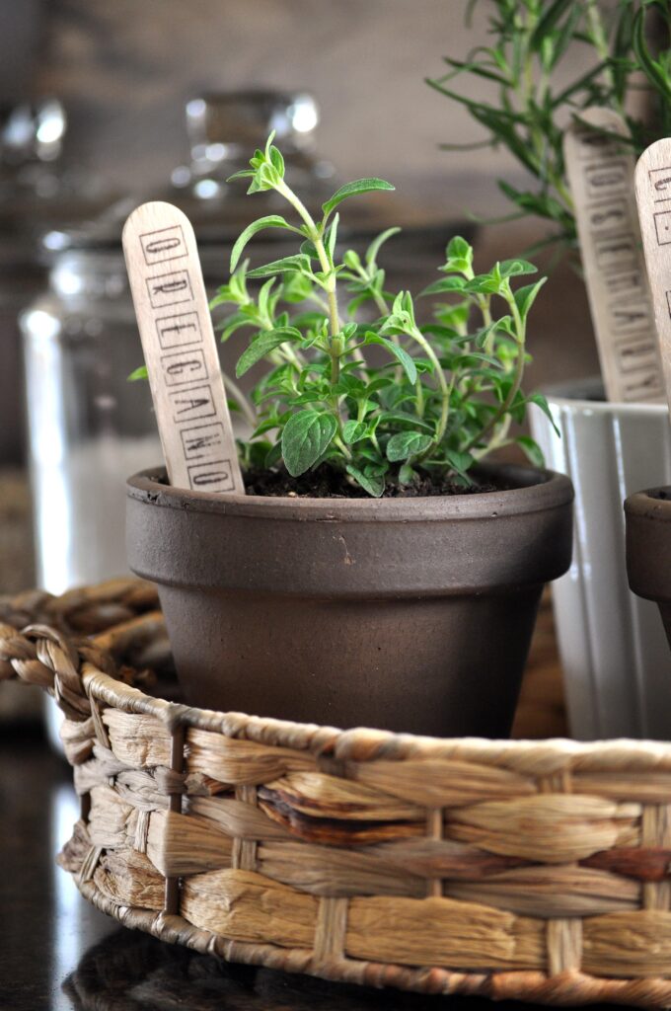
Seen from the camera, the small potted herb at 362,495 lies at a depth of sixty-two centimetres.
The pot rim at 369,509 sits fifty-eight centimetres from the camera.
The distance between the lens and pixel 239,762 is fifty-six centimetres.
The wooden plant marker at 180,350 is at a depth of sixty-four centimetres.
